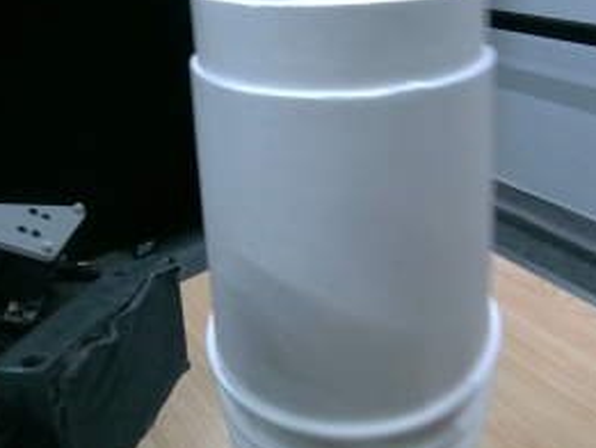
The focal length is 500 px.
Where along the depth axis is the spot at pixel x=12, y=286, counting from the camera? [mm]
around 306 mm

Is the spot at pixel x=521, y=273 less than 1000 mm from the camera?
yes

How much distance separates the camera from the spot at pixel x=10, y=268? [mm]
around 298 mm

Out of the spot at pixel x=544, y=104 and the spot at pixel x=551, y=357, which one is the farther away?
the spot at pixel x=544, y=104

